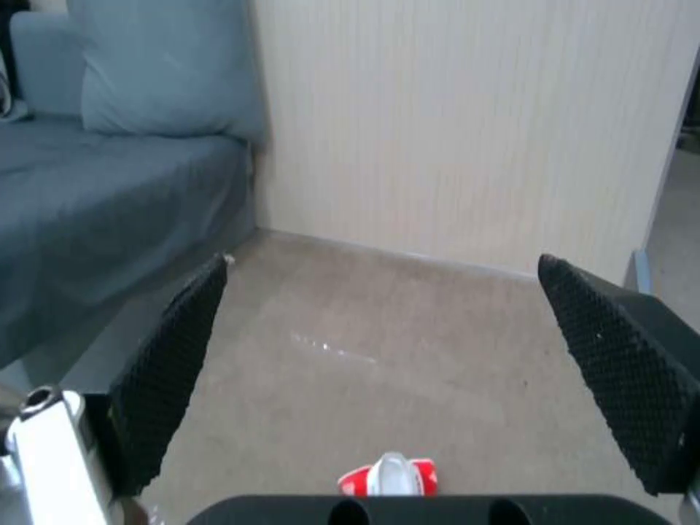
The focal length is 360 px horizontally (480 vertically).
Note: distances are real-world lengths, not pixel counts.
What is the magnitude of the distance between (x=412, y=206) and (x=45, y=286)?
0.919 m

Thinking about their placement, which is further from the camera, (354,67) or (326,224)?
(326,224)

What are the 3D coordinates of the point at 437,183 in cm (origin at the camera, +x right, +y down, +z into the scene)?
(25.9, -18.4, 108.2)

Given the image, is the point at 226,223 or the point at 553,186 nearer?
the point at 553,186

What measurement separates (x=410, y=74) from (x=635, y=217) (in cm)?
65.7

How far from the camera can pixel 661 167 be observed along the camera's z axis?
0.873 metres

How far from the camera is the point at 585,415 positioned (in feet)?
2.281

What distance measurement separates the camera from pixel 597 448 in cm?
64.2

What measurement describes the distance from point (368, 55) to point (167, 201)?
0.625 metres

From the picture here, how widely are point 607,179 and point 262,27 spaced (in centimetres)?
103.3

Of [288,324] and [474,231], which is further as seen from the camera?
[474,231]

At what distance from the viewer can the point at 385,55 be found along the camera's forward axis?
1006 millimetres

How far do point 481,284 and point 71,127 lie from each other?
4.710 feet

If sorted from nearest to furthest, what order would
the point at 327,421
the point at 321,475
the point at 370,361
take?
the point at 321,475, the point at 327,421, the point at 370,361

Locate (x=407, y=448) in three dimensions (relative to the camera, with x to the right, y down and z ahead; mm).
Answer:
(101, 251, 649)

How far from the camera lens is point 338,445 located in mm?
658

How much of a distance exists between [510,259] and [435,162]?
31.8 centimetres

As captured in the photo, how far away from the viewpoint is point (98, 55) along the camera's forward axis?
1.139 m

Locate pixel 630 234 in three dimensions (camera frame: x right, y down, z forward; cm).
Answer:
(74.4, -6.0, 94.9)

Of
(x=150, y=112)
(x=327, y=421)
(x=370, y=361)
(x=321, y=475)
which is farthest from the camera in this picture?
(x=150, y=112)

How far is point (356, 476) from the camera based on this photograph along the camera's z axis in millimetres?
594

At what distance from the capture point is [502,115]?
958 mm

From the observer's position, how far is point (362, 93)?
1067mm
